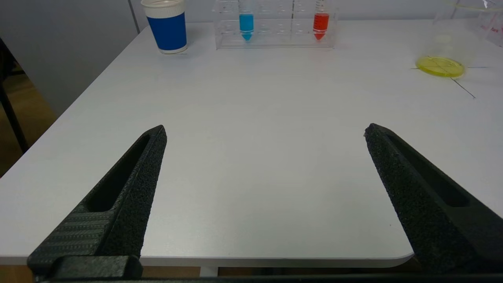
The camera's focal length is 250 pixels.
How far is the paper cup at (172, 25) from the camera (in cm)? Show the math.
Actual size ≈ 6.6 cm
Endpoints: (150, 27), (185, 25)
Size in pixels = √((185 - 150)² + (27 - 25)²) = 35 px
Depth = focal length · actual size / size in pixels = 250 · 6.6 / 35 = 47.1 cm
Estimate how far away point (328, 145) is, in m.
0.312
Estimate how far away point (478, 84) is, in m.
0.409
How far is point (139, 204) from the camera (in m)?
0.088
